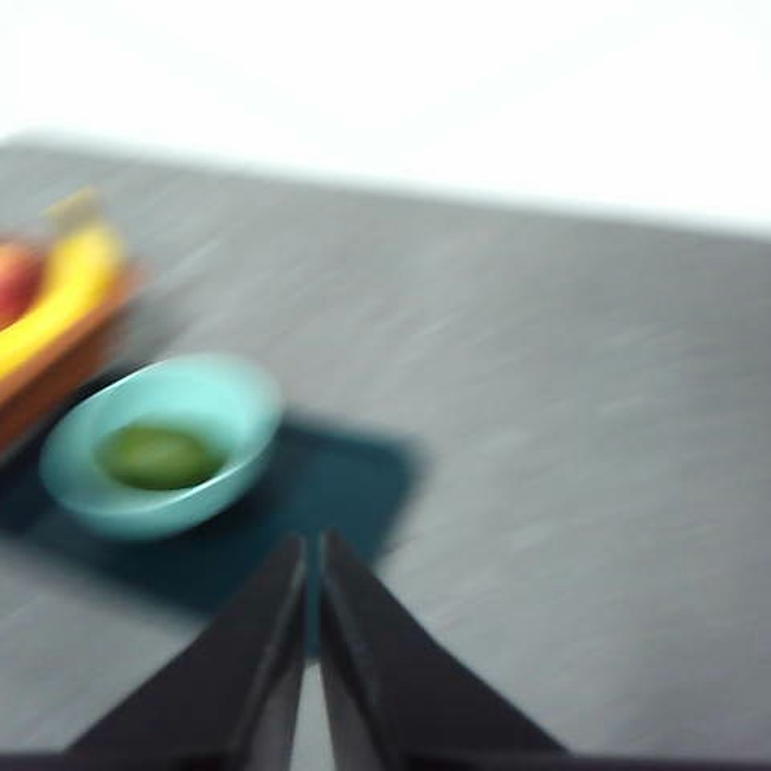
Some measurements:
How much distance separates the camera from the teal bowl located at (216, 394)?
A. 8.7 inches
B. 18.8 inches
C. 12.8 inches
B
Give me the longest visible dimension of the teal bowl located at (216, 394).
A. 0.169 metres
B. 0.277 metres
A
